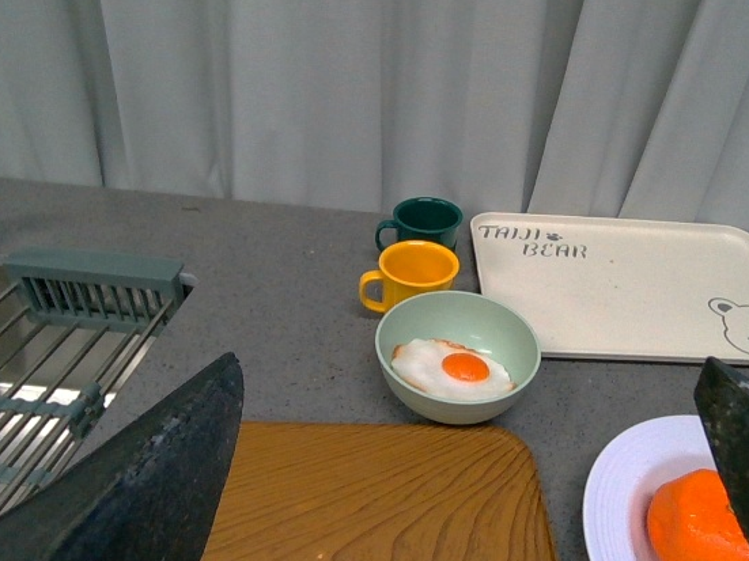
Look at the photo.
Projected onto the approach axis, the distance from the fingertips to the orange located at column 695, row 534 comes to 12.2 centimeters.
With respect to the fingers, the orange located at column 695, row 534 is located on the right.
Lining up the fingers on the plate located at column 653, row 453 means moving them 16.5 centimeters to the right and 24.5 centimeters down.
